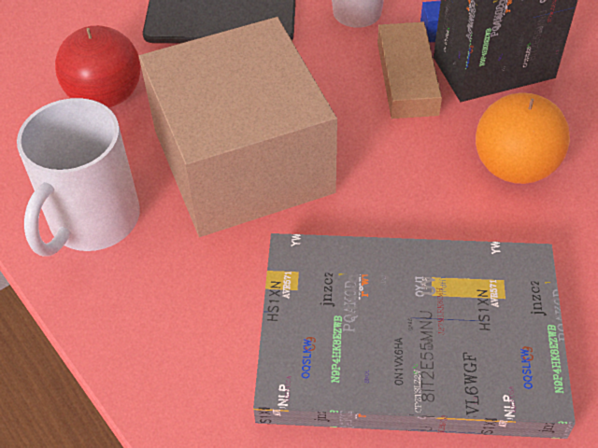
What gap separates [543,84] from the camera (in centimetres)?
82.6

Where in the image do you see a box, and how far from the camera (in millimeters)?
(241,124), 678 millimeters

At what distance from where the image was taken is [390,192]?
75.3 centimetres

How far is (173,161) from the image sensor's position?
28.87 inches

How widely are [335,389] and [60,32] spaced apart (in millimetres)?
480

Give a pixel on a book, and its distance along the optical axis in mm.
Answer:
[413,337], 641 mm

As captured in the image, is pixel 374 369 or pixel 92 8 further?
pixel 92 8

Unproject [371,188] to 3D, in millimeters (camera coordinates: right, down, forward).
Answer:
(61, -30, 756)

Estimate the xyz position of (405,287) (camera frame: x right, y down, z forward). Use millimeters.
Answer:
(79, 47, 667)

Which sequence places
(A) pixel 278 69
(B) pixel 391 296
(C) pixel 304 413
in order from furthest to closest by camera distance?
(A) pixel 278 69
(B) pixel 391 296
(C) pixel 304 413

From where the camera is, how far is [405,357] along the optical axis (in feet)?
2.07

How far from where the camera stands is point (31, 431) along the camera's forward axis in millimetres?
1479

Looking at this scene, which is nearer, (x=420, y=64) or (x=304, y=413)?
(x=304, y=413)

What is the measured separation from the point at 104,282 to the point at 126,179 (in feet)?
0.27

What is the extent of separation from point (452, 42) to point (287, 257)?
0.850 feet

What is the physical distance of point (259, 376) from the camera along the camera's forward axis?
2.050 feet

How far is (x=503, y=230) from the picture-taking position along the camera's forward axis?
0.73 m

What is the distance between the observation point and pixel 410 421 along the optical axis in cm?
61.2

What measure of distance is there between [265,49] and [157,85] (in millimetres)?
93
